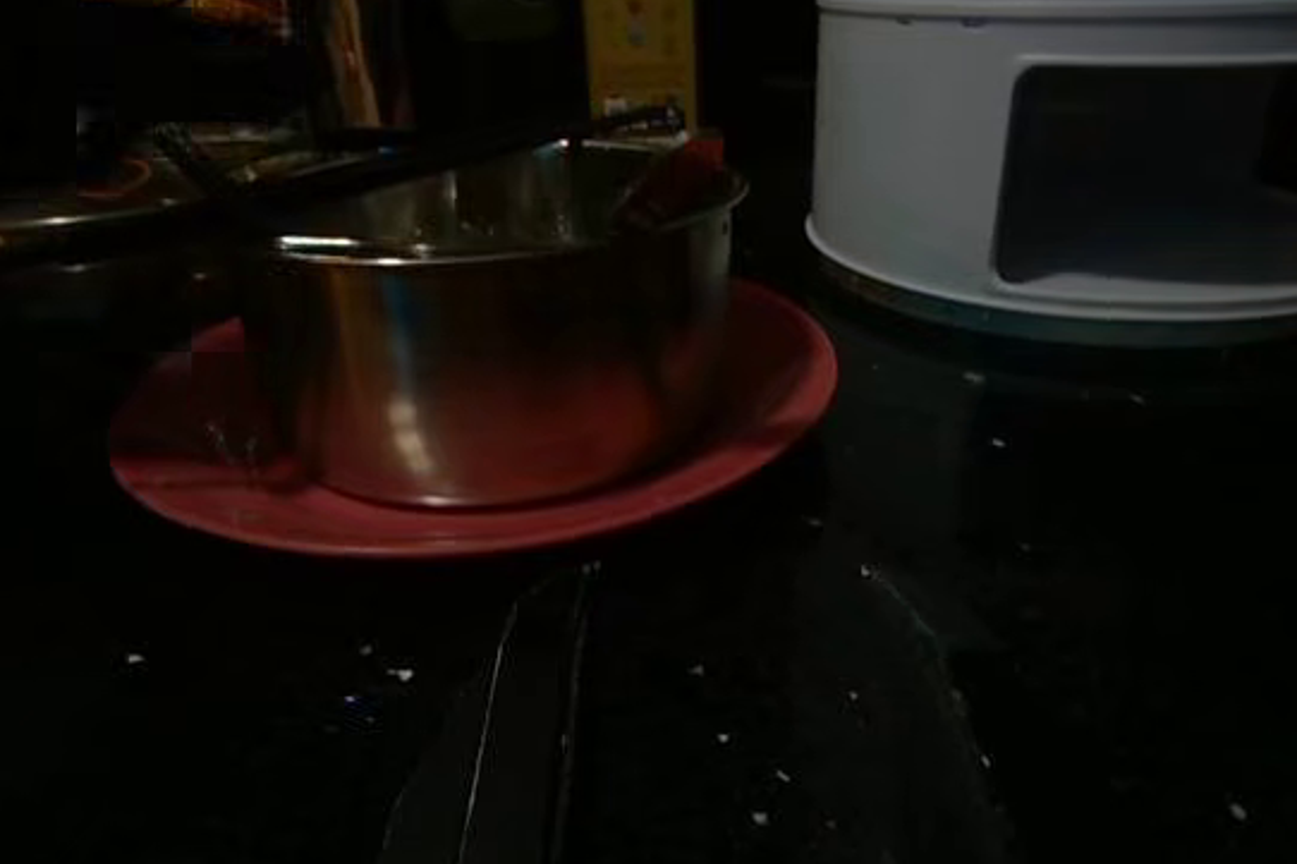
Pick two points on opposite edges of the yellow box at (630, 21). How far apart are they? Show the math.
Actual size ≈ 6.8 cm
Endpoints: (581, 21), (694, 22)
Apparent size = √((694 - 581)² + (22 - 21)²) = 113 px
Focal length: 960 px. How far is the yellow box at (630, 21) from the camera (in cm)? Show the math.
Depth = focal length · actual size / apparent size = 960 · 6.8 / 113 = 57.8 cm
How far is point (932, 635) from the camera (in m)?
0.088
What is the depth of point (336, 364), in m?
0.235
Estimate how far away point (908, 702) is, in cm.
8.8
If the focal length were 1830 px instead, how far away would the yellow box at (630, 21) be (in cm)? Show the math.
Depth = focal length · actual size / apparent size = 1830 · 6.8 / 113 = 110.1 cm
